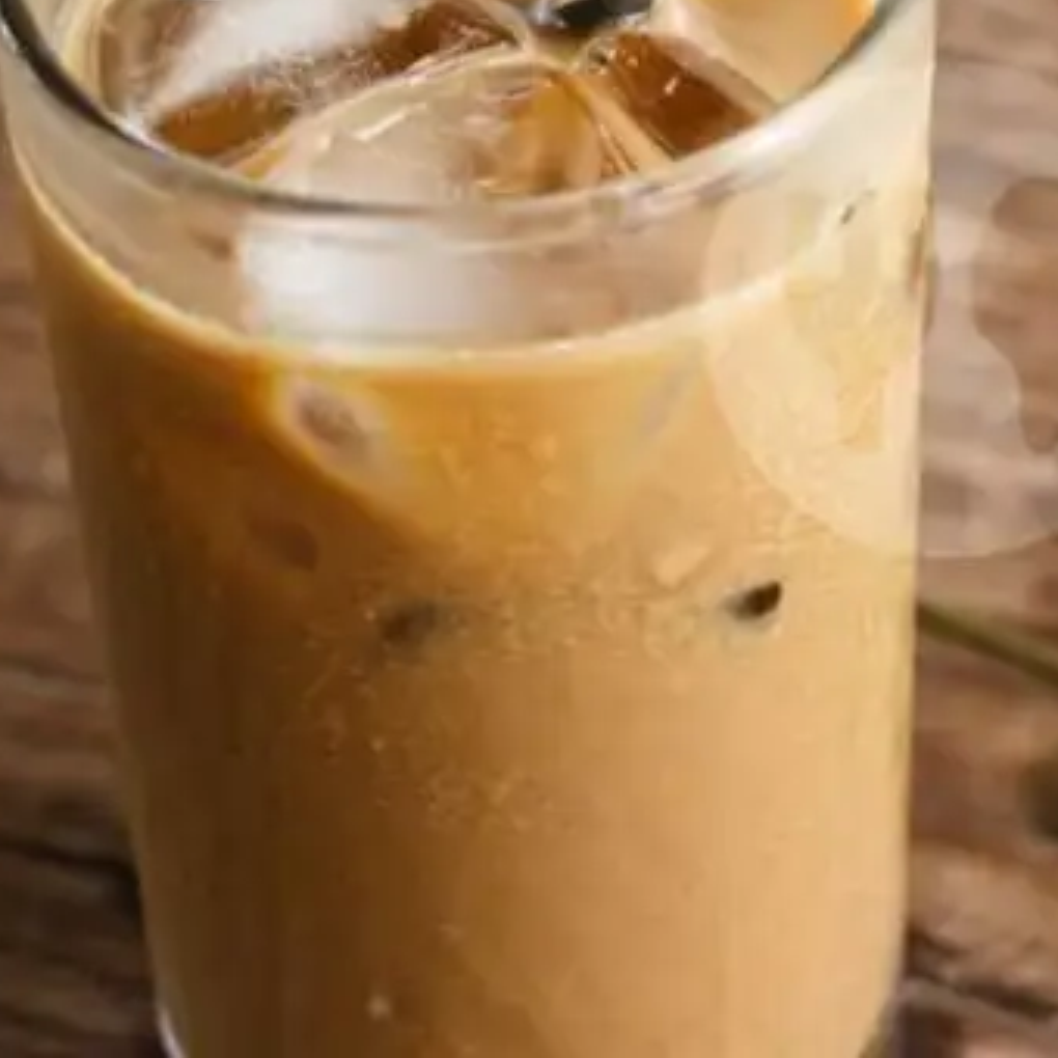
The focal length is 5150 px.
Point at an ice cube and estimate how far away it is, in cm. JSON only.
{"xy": [272, 35], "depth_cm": 39.7}
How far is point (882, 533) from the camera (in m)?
0.40
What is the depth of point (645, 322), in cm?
36.9
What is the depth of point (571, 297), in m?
0.37
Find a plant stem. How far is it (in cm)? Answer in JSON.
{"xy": [1025, 655], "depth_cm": 46.3}
